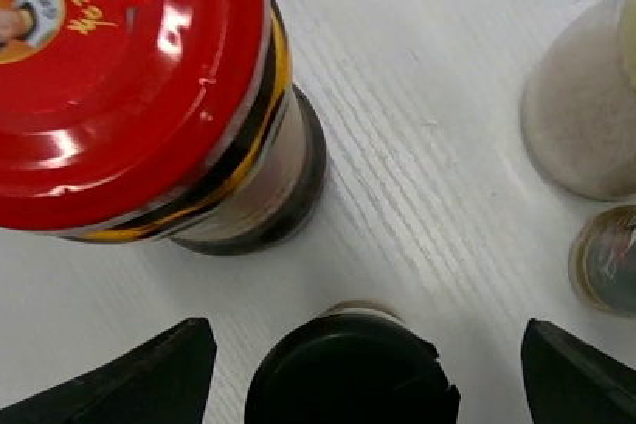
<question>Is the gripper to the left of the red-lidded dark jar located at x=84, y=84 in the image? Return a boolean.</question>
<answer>false</answer>
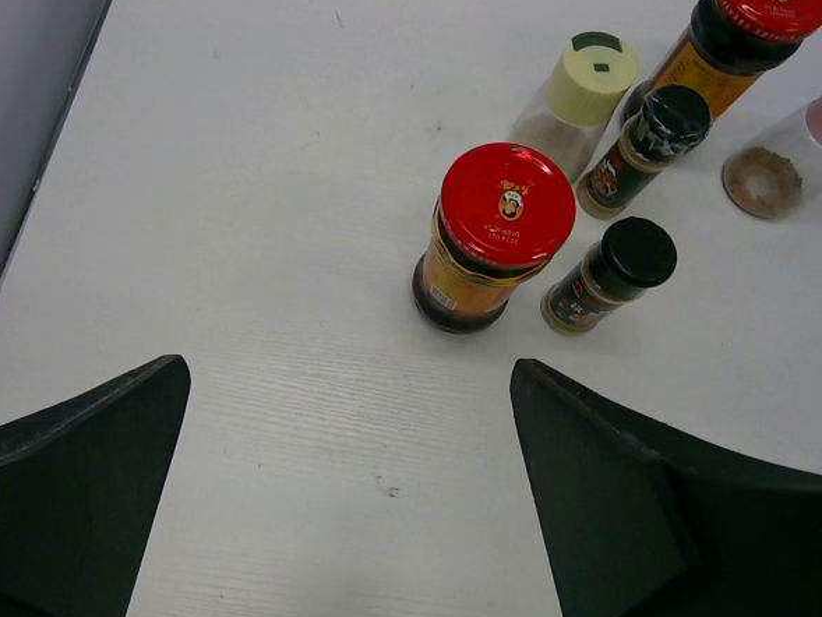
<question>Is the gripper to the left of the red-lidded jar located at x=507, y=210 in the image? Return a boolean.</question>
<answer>true</answer>
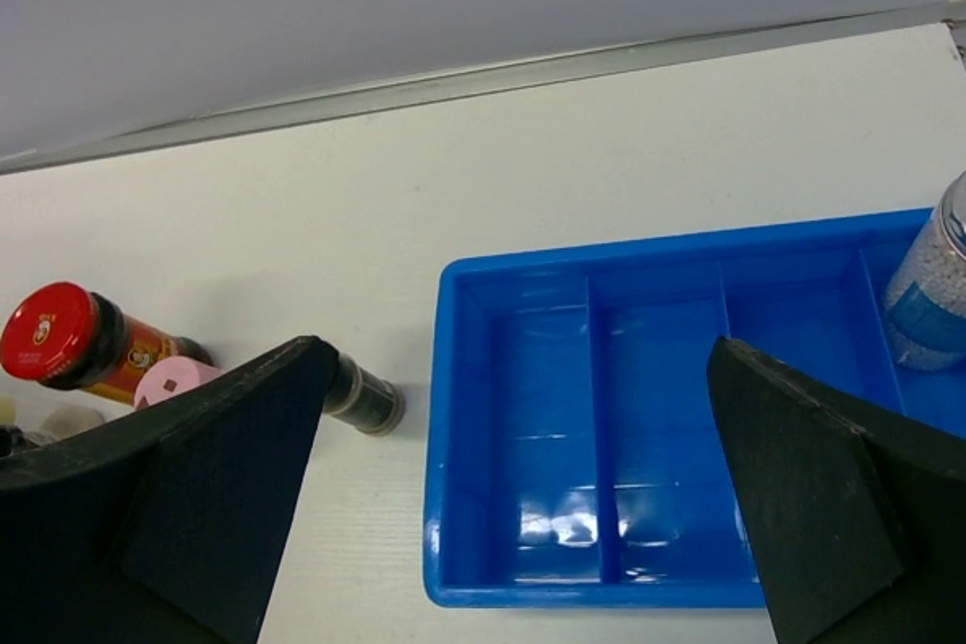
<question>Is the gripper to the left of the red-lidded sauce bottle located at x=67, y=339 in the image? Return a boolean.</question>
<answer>false</answer>
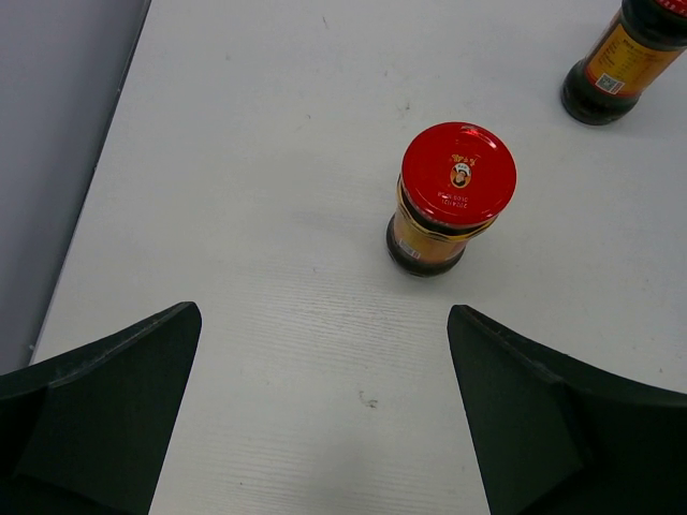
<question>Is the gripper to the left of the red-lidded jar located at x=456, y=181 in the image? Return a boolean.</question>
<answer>true</answer>
